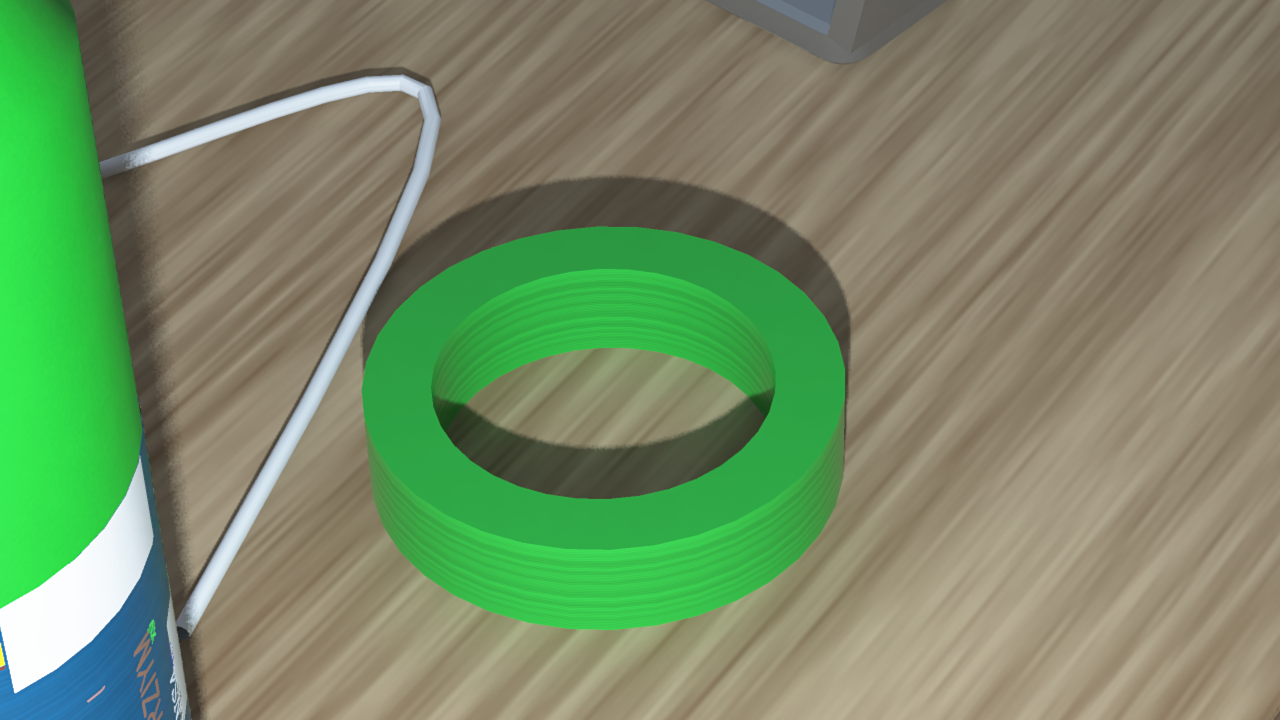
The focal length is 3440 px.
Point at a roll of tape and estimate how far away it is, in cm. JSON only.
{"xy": [614, 539], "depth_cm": 72.1}
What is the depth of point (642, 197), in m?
0.844
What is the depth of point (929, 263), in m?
0.823
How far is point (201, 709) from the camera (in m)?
0.720
